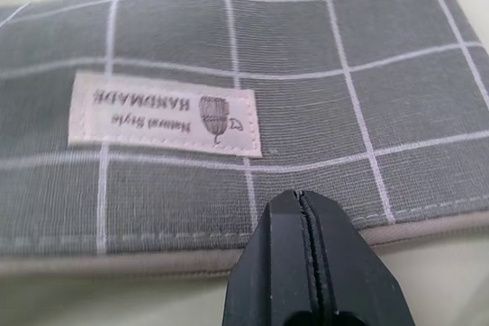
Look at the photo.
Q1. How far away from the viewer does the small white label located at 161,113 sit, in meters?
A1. About 0.102m

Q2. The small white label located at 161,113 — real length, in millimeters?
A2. About 53mm

